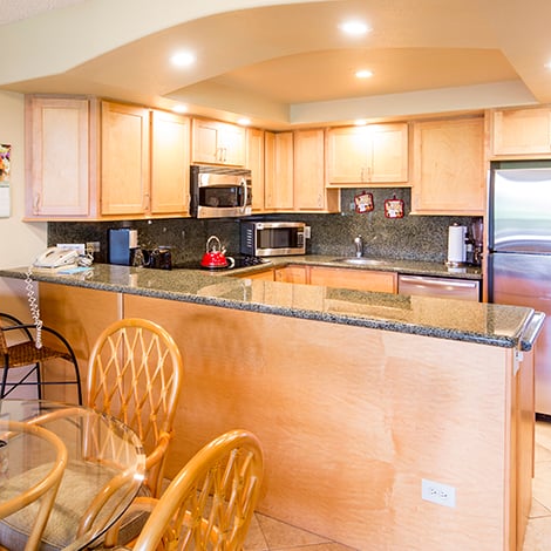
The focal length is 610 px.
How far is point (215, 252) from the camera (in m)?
4.656
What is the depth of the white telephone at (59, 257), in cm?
365.4
